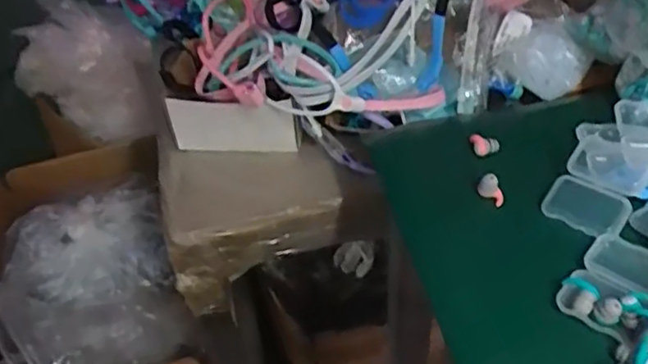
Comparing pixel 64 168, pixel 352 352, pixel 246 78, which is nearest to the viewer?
pixel 246 78

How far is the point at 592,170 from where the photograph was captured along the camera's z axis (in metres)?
0.47

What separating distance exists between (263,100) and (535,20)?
275mm

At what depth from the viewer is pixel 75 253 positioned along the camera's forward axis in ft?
3.42

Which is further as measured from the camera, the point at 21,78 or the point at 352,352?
the point at 21,78

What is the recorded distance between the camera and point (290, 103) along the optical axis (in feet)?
2.01

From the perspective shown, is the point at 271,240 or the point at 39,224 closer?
the point at 271,240

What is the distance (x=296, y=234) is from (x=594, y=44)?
1.090 ft

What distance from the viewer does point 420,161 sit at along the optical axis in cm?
55.6

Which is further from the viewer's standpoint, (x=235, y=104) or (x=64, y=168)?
(x=64, y=168)

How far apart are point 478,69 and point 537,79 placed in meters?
0.06

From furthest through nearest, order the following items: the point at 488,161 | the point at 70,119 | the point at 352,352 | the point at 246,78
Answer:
the point at 70,119, the point at 352,352, the point at 246,78, the point at 488,161

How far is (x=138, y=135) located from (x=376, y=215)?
72.7cm

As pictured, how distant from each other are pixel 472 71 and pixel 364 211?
0.539 feet

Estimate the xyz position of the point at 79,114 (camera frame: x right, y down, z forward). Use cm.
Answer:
(-51.6, -14.3, 133.4)

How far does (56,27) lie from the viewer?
4.631ft

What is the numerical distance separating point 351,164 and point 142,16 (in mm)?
388

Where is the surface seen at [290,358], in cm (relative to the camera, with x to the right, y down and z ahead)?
(-5.3, 28.1, 100.4)

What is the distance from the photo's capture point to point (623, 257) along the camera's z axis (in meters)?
0.42

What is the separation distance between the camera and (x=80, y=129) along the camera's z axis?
4.525 ft

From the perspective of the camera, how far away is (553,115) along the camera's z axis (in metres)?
0.54

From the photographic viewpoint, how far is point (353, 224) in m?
0.63

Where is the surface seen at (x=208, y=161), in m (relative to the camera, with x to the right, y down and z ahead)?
(-0.124, -0.022, 0.681)
